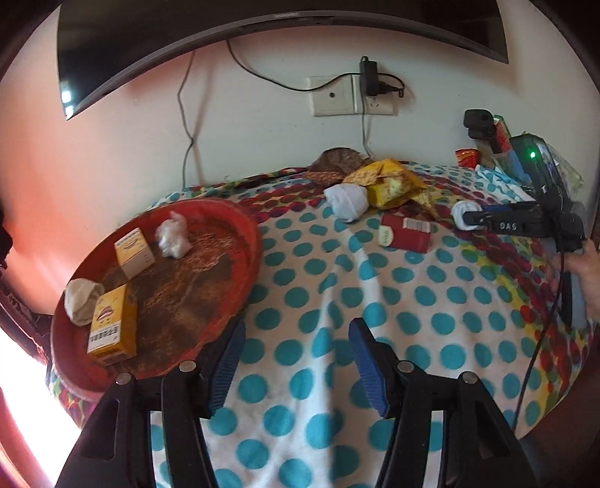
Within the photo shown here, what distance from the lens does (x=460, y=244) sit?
23.9 centimetres

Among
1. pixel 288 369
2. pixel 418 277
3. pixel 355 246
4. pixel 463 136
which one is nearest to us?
pixel 288 369

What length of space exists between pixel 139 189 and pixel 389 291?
22.81 inches

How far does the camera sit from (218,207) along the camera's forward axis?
1.045 ft

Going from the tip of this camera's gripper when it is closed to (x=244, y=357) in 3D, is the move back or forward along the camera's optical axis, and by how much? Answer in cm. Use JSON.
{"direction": "forward", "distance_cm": 4.4}

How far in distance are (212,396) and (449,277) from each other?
0.784ft

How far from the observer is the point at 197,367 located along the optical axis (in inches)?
2.82

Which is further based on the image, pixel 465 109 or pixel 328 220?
pixel 465 109

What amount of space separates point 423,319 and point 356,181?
0.647 ft

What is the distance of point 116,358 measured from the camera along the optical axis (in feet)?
0.536

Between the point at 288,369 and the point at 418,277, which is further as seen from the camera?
the point at 418,277

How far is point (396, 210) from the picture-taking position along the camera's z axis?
1.015ft

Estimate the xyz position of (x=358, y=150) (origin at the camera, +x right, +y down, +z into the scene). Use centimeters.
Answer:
(13.3, -23.0, 44.0)

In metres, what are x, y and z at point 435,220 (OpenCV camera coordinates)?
(0.198, -0.055, 0.281)

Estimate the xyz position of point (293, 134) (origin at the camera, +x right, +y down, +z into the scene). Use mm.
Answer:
(-6, -250, 415)

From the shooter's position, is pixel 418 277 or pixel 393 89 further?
pixel 393 89

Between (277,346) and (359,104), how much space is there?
0.440 m

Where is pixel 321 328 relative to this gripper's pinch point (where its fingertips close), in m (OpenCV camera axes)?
(0.020, 0.019, 0.041)

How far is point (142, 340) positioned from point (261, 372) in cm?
13.7

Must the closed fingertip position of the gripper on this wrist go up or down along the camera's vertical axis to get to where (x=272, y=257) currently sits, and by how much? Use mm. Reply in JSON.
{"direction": "up", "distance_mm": 36}

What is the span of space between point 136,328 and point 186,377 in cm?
19.9

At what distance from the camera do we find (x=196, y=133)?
1.294 ft

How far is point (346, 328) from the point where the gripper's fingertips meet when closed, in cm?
7.3

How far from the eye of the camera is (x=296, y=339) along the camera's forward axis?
0.601ft

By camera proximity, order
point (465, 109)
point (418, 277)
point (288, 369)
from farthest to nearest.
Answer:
point (465, 109), point (418, 277), point (288, 369)

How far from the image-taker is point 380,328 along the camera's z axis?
16.8 cm

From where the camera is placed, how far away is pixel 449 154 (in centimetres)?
43.1
